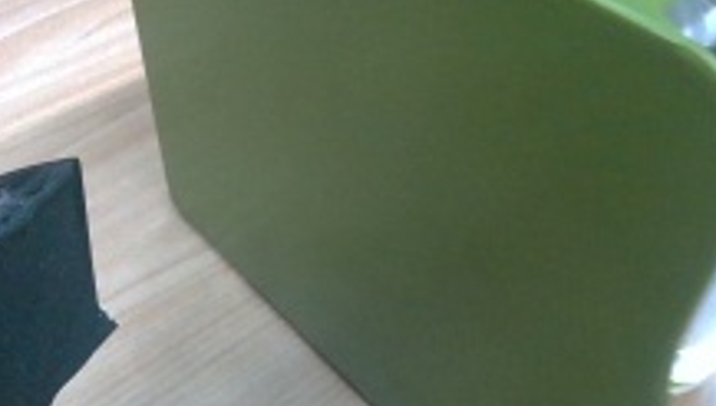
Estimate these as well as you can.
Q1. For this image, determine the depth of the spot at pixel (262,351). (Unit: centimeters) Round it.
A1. Roughly 19 centimeters

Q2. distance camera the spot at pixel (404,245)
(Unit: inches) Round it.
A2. Roughly 5 inches

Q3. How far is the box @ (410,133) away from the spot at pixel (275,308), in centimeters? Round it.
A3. Roughly 10 centimeters

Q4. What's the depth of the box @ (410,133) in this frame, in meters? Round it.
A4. Roughly 0.11 meters

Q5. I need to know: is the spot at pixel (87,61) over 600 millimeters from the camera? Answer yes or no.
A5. No

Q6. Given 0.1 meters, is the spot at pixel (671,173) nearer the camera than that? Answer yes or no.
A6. Yes

